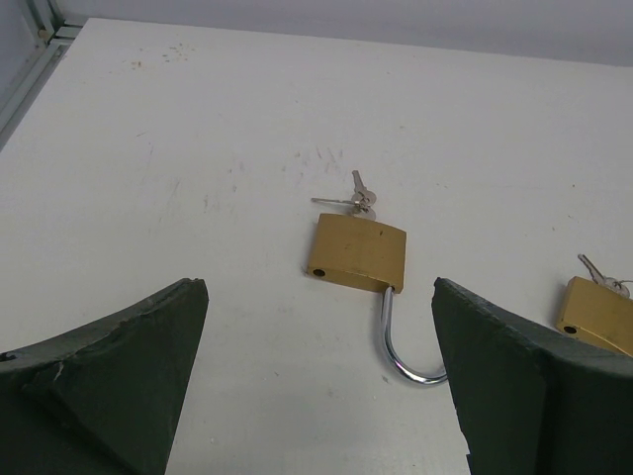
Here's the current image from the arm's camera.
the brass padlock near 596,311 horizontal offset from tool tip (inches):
right 7.5
